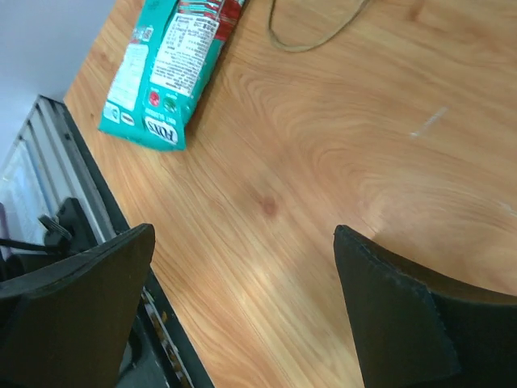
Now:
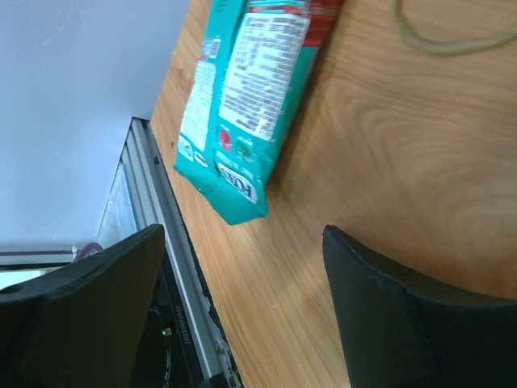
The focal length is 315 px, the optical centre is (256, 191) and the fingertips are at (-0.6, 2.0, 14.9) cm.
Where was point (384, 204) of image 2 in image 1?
[260, 133]
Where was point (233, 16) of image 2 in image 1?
[165, 13]
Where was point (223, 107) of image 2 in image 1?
[154, 75]
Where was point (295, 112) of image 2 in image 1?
[206, 82]
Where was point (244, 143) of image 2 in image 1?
[170, 98]
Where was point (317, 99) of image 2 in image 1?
[221, 75]
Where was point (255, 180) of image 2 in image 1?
[177, 125]
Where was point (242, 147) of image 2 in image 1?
[169, 101]
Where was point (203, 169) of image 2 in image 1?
[128, 127]
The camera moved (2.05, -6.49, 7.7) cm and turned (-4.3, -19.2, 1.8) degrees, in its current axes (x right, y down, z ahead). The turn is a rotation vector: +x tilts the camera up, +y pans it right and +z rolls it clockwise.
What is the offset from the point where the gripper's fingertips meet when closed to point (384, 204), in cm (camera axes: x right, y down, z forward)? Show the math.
In image 1: (260, 133)
Lens distortion: small
With the camera's turn undone = (260, 133) rotated by (4.3, 19.2, -1.8) degrees = (369, 102)
Parallax in y = 102 - 204 = -102 px
Pixels from centre = 102 - 191 = -89 px
Depth = (focal length × move down - pixels from centre × move ahead) / parallax = (315 × (-6.49) - (-89) × 7.7) / (-102) = (-2044.35 - (-685.3)) / (-102) = -1359.05 / (-102) = 13.3 cm
Right of the camera = (x - centre x) × depth / focal length = (384 - 256) × 13.3 / 315 = 5.4 cm
Down from the camera = (y - centre y) × depth / focal length = (204 - 191) × 13.3 / 315 = 0.5 cm
Offset = (right, down, depth) - fingertips = (5.4, 0.5, 13.3) - (-0.6, 2.0, 14.9) = (6.0, -1.5, -1.6) cm
Between the fingers? no
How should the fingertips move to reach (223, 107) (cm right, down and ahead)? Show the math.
In image 1: (154, 75)
Lens distortion: small
With the camera's turn undone = (154, 75) rotated by (4.3, 19.2, -1.8) degrees = (258, 56)
Parallax in y = 56 - 107 = -51 px
Pixels from centre = 56 - 191 = -135 px
Depth = (focal length × move down - pixels from centre × move ahead) / parallax = (315 × (-6.49) - (-135) × 7.7) / (-51) = (-2044.35 - (-1039.5)) / (-51) = -1004.85 / (-51) = 19.7 cm
Right of the camera = (x - centre x) × depth / focal length = (223 - 256) × 19.7 / 315 = -2.1 cm
Down from the camera = (y - centre y) × depth / focal length = (107 - 191) × 19.7 / 315 = -5.3 cm
Offset = (right, down, depth) - fingertips = (-2.1, -5.3, 19.7) - (-0.6, 2.0, 14.9) = (-1.5, -7.3, 4.8) cm
Between the fingers? no
